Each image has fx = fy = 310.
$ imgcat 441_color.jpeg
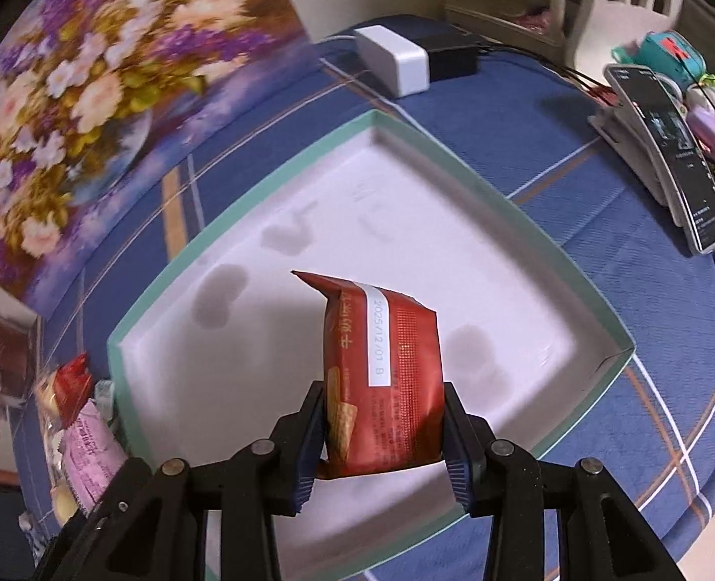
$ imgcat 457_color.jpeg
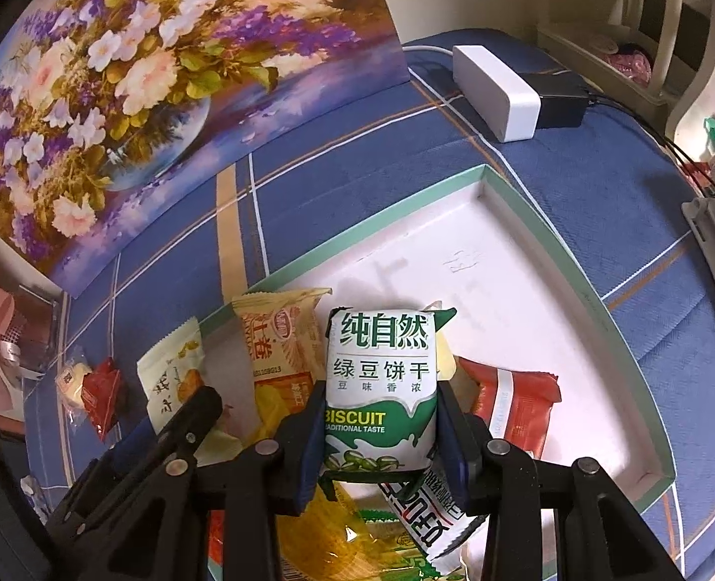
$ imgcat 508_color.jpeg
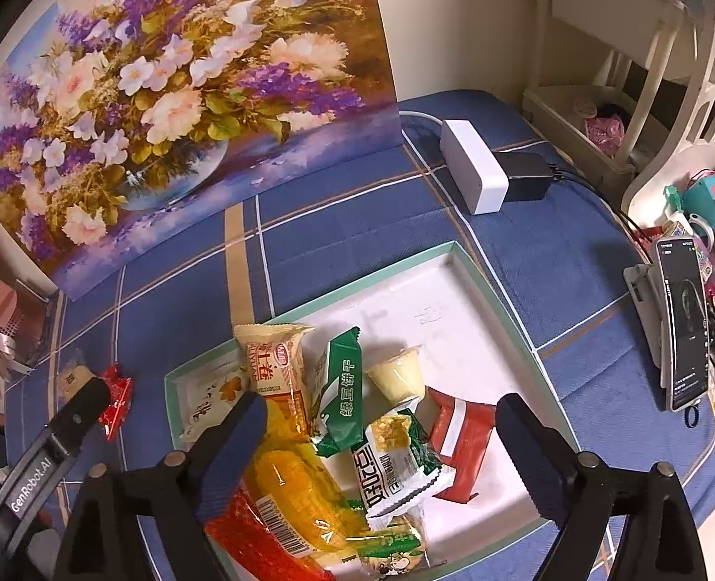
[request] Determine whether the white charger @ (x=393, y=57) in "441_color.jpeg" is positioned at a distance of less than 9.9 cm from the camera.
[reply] no
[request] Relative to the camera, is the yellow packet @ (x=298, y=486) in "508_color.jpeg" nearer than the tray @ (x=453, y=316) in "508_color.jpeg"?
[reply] yes
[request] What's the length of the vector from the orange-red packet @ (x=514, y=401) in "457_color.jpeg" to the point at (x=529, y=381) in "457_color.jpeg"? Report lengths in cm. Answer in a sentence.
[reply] A string stretched from the orange-red packet @ (x=514, y=401) in "457_color.jpeg" to the point at (x=529, y=381) in "457_color.jpeg" would measure 1.9 cm.
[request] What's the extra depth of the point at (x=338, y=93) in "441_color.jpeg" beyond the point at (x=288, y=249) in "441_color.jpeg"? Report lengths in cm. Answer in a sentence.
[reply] The depth of the point at (x=338, y=93) in "441_color.jpeg" minus the depth of the point at (x=288, y=249) in "441_color.jpeg" comes out to 6.4 cm.
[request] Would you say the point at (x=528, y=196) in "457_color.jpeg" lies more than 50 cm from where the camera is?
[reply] no
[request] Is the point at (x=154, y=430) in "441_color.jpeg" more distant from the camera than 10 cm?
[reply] yes
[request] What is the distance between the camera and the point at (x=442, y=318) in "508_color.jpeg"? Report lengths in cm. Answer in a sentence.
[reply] The point at (x=442, y=318) in "508_color.jpeg" sits 25.0 cm from the camera.
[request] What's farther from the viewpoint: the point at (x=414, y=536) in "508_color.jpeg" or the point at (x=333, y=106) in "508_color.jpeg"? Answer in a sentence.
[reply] Of the point at (x=414, y=536) in "508_color.jpeg" and the point at (x=333, y=106) in "508_color.jpeg", the more remote from the camera is the point at (x=333, y=106) in "508_color.jpeg".
